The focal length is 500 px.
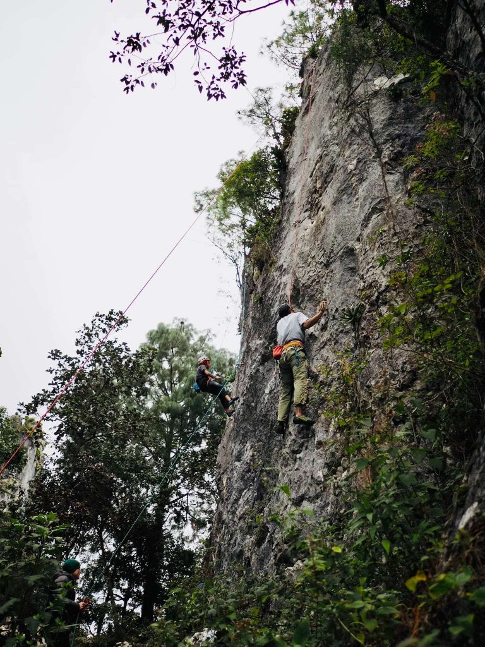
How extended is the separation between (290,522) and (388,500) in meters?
1.95

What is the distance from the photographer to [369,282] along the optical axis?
6.08 metres

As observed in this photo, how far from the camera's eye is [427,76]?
256 inches

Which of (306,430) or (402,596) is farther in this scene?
(306,430)

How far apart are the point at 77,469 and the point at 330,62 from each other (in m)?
11.5

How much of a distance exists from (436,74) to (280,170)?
8093 millimetres

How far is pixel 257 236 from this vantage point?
40.8 ft

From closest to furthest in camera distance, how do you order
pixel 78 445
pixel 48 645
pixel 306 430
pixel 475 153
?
pixel 48 645 < pixel 475 153 < pixel 306 430 < pixel 78 445

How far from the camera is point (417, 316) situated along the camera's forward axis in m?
4.32

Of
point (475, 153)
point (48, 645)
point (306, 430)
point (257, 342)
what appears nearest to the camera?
point (48, 645)

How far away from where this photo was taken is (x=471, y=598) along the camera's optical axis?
6.19 ft

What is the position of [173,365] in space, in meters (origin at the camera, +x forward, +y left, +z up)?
(18.78, 2.59, -1.58)

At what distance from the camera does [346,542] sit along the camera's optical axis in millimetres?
3795

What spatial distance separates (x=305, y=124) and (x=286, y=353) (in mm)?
6607

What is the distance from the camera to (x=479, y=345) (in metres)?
3.50

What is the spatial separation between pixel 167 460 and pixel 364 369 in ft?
42.7

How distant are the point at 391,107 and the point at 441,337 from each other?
459 cm

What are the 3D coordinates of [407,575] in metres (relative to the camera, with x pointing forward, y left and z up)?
(2.82, -0.94, -1.43)

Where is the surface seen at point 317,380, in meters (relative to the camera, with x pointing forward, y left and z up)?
(6.70, -1.01, -0.77)

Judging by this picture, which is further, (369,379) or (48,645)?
(369,379)

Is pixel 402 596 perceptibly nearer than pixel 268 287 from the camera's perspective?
Yes

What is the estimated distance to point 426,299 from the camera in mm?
4547

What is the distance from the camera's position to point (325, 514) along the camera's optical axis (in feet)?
17.4
